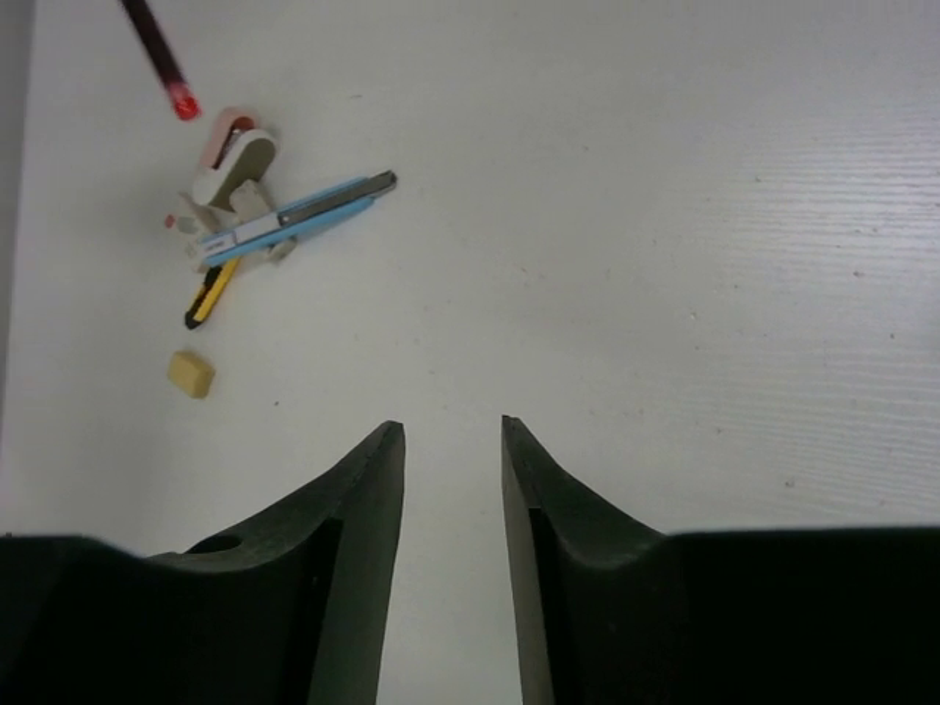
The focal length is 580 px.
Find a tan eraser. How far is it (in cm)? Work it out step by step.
Location: (191, 373)
Endpoints: (179, 388), (201, 359)
Apparent size = √((201 - 179)² + (388 - 359)²) = 36 px
Real size ≈ 2.6 cm
Distance = focal length × real size / apparent size = 580 × 2.6 / 36 = 41.9 cm
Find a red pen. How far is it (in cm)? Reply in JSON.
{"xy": [168, 59], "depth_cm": 22.0}
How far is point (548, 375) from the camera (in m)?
0.294
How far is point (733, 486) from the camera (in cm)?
25.4
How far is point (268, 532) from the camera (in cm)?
7.9
